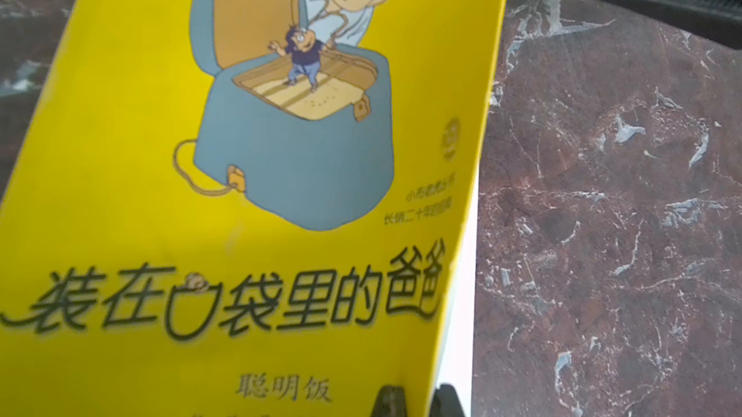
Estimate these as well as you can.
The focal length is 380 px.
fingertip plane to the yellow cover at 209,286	2.5 centimetres
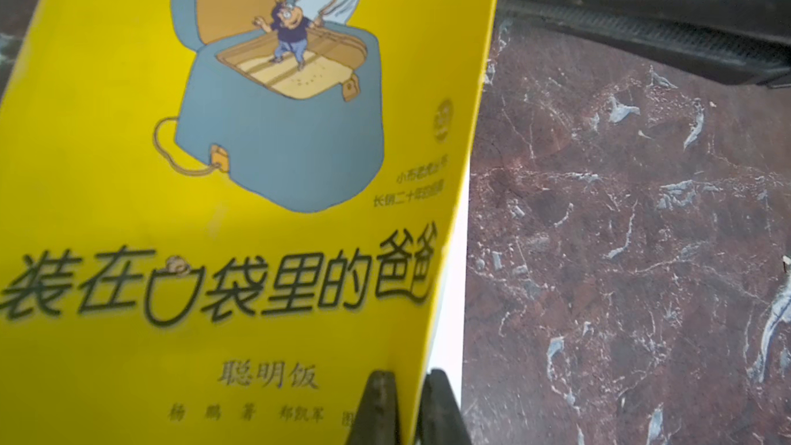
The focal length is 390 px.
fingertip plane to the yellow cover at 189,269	2.3 centimetres
